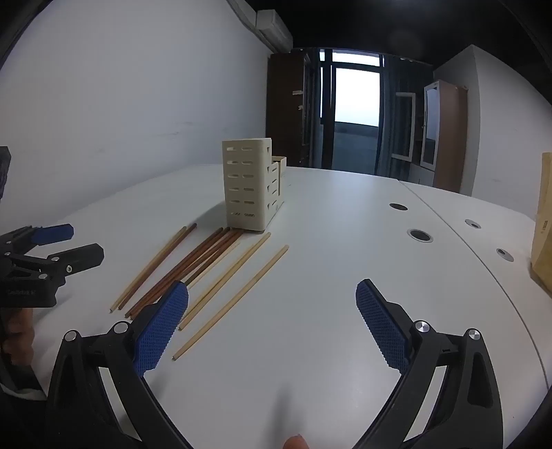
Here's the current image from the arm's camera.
Input: Looking at this photo, is pixel (125,292) farther from the camera than pixel (273,54)?
Output: No
Input: How far apart, point to point, are pixel (368,108) and pixel (279,140)? In centimetres, please. Digits only.
Output: 161.1
Input: Depth ordering question: pixel (279,140) in front of pixel (272,362) relative to the camera?
Output: No
